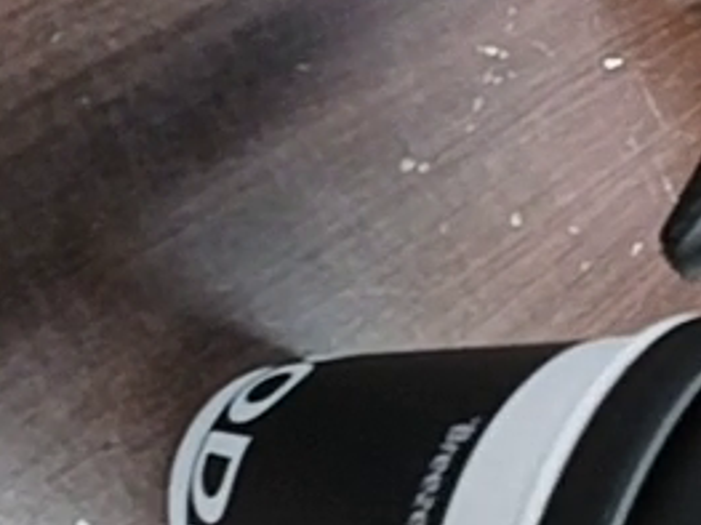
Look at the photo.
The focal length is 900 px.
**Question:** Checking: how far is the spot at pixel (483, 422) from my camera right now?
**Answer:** Approx. 0.123m.

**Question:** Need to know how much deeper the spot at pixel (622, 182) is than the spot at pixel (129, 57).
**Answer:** Approx. 0.110m.

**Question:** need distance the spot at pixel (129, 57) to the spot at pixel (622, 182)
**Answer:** Approx. 0.178m.

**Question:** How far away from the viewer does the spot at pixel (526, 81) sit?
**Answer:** Approx. 0.263m.

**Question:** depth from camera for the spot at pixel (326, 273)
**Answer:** Approx. 0.216m.

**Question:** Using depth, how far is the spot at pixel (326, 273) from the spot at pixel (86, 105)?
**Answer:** Approx. 0.071m.

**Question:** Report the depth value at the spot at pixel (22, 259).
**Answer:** Approx. 0.170m.

